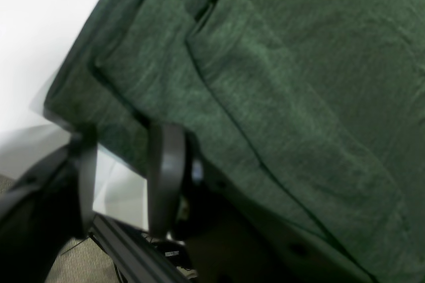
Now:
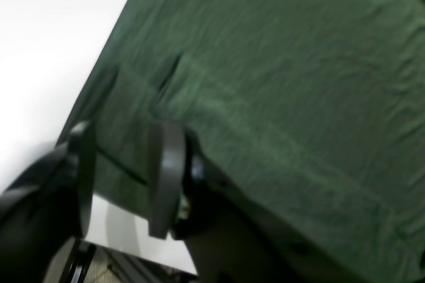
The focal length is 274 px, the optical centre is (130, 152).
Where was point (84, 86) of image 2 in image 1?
[101, 4]
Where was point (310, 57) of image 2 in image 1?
[358, 13]
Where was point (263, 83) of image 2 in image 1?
[307, 36]
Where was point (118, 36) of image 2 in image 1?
out of view
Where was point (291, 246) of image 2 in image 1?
on the gripper
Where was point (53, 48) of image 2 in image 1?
out of view
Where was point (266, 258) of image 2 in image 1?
on the gripper
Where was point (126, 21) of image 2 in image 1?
out of view
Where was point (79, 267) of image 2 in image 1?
hidden
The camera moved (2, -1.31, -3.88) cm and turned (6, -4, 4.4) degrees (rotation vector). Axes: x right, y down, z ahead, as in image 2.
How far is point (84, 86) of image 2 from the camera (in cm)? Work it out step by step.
Same point in image 1: (101, 4)
Lens distortion: small
Corrected for the turn = (101, 4) rotated by (-6, 4, -4.4) degrees = (112, 42)
Disparity in y = 42 - 86 = -44 px
Pixels from centre = 42 - 152 = -110 px
Depth = (focal length * move down - pixels from centre * move ahead) / disparity = (274 * (-1.31) - (-110) * (-3.88)) / (-44) = (-358.94 - 426.8) / (-44) = -785.74 / (-44) = 17.9 cm
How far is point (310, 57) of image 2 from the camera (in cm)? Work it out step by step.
Same point in image 1: (358, 13)
Lens distortion: small
Corrected for the turn = (358, 13) rotated by (-6, 4, -4.4) degrees = (369, 23)
Disparity in x = 369 - 310 = 59 px
Pixels from centre = 369 - 130 = 239 px
Depth = (focal length * move right - pixels from centre * move ahead) / disparity = (274 * 2 - 239 * (-3.88)) / 59 = (548 - (-927.32)) / 59 = 1475.32 / 59 = 25.0 cm
